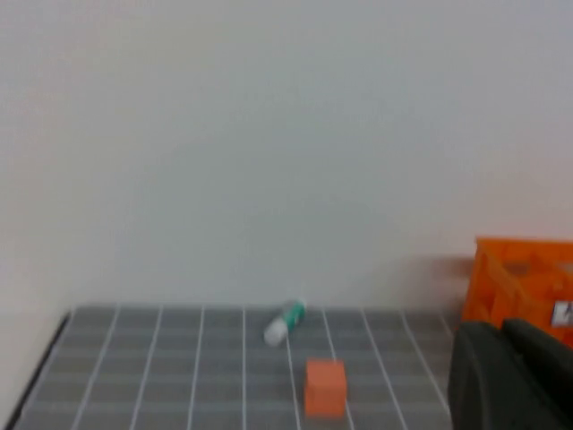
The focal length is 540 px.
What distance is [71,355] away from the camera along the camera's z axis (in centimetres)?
56.9

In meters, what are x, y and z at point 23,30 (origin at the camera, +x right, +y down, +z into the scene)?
(-0.250, -0.187, 0.525)

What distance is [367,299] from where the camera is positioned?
67.9cm

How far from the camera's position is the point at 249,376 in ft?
1.816

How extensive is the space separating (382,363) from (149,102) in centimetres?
37.0

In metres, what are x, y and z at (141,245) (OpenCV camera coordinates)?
(-0.165, 0.025, 0.627)

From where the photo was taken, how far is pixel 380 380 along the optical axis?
0.562 meters

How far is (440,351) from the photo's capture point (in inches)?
24.18

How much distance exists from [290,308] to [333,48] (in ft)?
0.976

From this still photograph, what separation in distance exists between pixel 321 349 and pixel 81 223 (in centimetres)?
30.4

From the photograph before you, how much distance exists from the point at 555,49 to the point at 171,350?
512 mm

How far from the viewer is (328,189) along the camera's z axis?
0.612 meters

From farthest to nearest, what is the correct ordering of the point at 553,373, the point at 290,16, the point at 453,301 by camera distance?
the point at 453,301 → the point at 290,16 → the point at 553,373

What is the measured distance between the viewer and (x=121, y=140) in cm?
57.4

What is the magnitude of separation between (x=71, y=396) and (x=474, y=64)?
0.517 metres

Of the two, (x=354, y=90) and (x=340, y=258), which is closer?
(x=354, y=90)

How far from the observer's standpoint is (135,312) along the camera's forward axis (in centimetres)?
64.8

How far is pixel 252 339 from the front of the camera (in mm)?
612

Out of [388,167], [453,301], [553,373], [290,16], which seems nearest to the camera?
[553,373]

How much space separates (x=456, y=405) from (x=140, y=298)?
0.589 metres

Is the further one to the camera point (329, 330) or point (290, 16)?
point (329, 330)

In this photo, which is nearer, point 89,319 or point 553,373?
point 553,373

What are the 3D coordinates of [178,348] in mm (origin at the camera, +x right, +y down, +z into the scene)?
(-114, 136, 590)
